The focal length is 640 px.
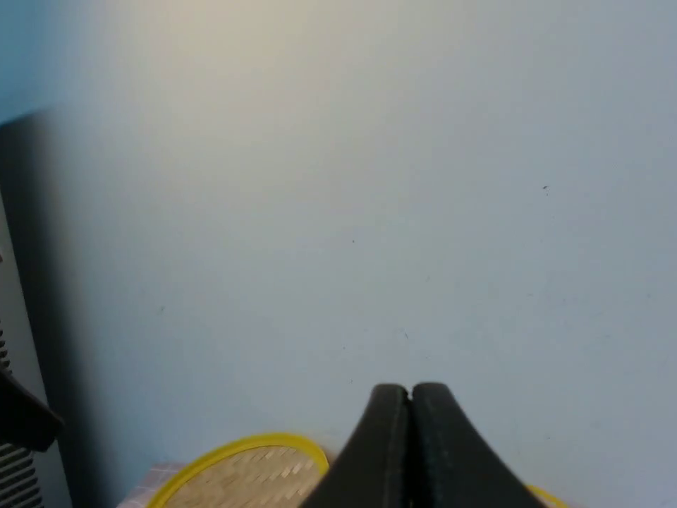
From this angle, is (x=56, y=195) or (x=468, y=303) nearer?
(x=468, y=303)

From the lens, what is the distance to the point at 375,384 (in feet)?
2.64

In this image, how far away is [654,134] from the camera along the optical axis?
1.837ft

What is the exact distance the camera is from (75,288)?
1.10 m

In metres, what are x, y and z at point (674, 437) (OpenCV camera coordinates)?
(0.337, 0.184, 0.619)

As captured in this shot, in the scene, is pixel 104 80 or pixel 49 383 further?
pixel 49 383

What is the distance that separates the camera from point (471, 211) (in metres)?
0.68

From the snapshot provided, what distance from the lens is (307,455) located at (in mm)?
902

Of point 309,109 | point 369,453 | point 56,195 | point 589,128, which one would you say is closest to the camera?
point 369,453

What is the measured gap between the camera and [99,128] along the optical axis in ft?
3.17

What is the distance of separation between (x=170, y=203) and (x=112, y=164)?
0.12 m

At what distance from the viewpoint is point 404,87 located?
68.6 cm

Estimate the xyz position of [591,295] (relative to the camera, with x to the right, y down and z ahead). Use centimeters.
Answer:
(25.4, 4.2, 62.6)

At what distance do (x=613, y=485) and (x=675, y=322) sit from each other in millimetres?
204

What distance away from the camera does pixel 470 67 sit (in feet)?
2.10

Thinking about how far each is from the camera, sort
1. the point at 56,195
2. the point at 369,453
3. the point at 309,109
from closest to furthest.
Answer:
1. the point at 369,453
2. the point at 309,109
3. the point at 56,195

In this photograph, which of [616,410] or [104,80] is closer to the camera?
[616,410]

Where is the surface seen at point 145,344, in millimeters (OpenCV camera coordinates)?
(-302, 143, 1033)

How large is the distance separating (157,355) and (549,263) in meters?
0.65

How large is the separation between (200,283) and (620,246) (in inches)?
22.68

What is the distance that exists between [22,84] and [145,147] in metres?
0.27

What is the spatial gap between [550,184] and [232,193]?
0.42 metres

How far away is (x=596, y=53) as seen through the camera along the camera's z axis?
1.878ft
